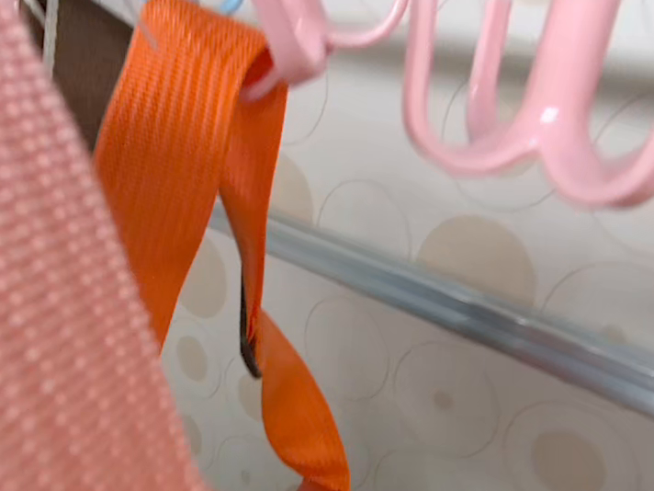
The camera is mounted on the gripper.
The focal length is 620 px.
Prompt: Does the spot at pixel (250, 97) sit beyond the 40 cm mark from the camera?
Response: No.

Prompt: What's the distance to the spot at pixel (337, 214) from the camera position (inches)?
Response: It's about 23 in away.

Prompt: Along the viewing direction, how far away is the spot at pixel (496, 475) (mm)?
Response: Close to 540 mm.

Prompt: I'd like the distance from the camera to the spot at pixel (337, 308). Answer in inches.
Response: I'd say 24 in.

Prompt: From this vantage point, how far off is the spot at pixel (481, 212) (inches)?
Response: About 20 in from the camera.

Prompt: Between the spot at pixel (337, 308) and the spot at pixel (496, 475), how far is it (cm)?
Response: It comes to 20 cm.

